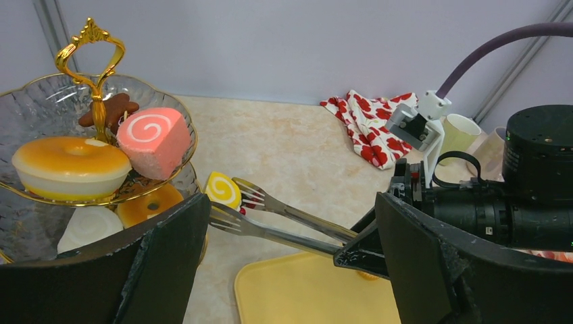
the pink roll located at column 154, row 138 sideways correction: 11.1 centimeters left
measured fingertip distance to the brown biscuit: 21.1 centimeters
